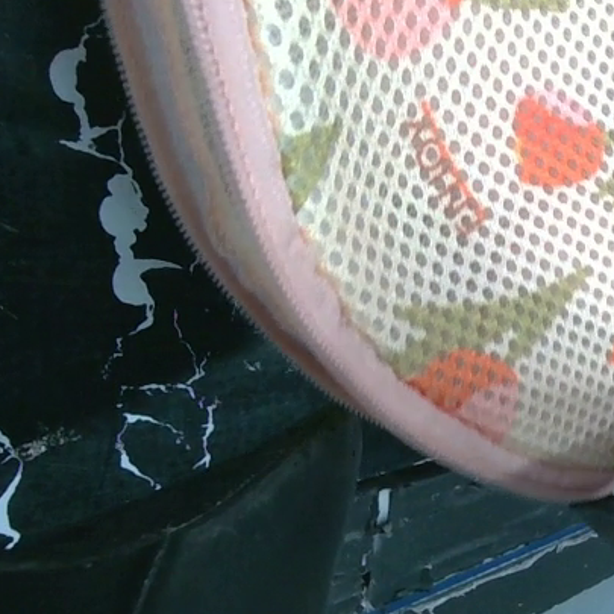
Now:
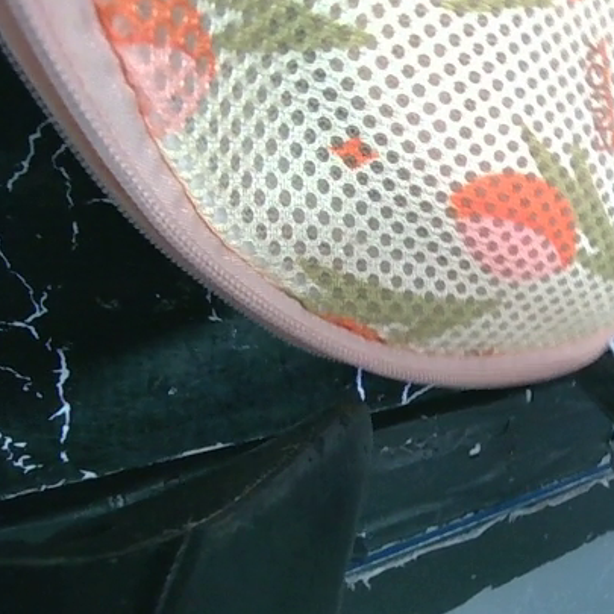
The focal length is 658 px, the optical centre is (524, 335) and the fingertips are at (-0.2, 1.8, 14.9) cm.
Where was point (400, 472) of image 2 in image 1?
[467, 508]
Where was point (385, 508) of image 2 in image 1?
[450, 541]
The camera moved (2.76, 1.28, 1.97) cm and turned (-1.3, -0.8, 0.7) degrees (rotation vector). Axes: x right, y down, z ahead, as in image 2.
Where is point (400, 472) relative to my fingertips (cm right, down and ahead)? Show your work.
In image 1: (467, 508)
Lens distortion: small
With the camera's turn undone = (467, 508) rotated by (1.3, 0.8, -0.7) degrees = (479, 493)
Parallax in x = 479 - 400 = 79 px
Pixels from centre = 479 - 524 = -45 px
Depth = (focal length * move right - pixels from centre * move ahead) / parallax = (658 * 2.76 - (-45) * 1.97) / 79 = (1816.08 - (-88.65)) / 79 = 1904.73 / 79 = 24.1 cm
Right of the camera = (x - centre x) * depth / focal length = (400 - 524) * 24.1 / 658 = -4.5 cm
Down from the camera = (y - centre y) * depth / focal length = (472 - 335) * 24.1 / 658 = 5.0 cm
Offset = (right, down, depth) - fingertips = (-4.5, 5.0, 24.1) - (-0.2, 1.8, 14.9) = (-4.3, 3.2, 9.2) cm
If I closed now, would that point be between the fingertips? no
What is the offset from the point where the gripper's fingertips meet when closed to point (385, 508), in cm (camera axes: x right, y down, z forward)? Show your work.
In image 1: (450, 541)
Lens distortion: small
With the camera's turn undone = (450, 541) rotated by (1.3, 0.8, -0.7) degrees = (462, 525)
Parallax in x = 462 - 385 = 77 px
Pixels from centre = 462 - 524 = -62 px
Depth = (focal length * move right - pixels from centre * move ahead) / parallax = (658 * 2.76 - (-62) * 1.97) / 77 = (1816.08 - (-122.14)) / 77 = 1938.22 / 77 = 25.2 cm
Right of the camera = (x - centre x) * depth / focal length = (385 - 524) * 25.2 / 658 = -5.3 cm
Down from the camera = (y - centre y) * depth / focal length = (508 - 335) * 25.2 / 658 = 6.6 cm
Offset = (right, down, depth) - fingertips = (-5.3, 6.6, 25.2) - (-0.2, 1.8, 14.9) = (-5.1, 4.8, 10.3) cm
If I closed now, would that point be between the fingertips? no
